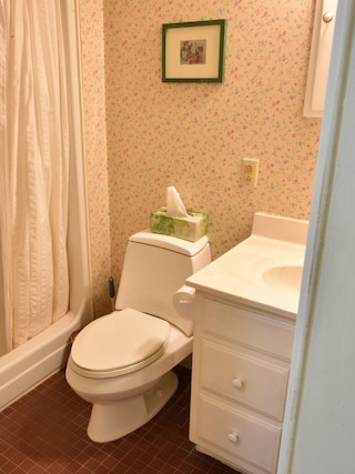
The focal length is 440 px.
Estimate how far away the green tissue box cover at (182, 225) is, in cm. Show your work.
Edge pixels: (149, 224), (207, 229)
True size ≈ 26.3 cm
Size in the image = √((207 - 149)² + (229 - 224)²) = 58 px
Depth = focal length × true size / size in the image = 440 × 26.3 / 58 = 199.5 cm
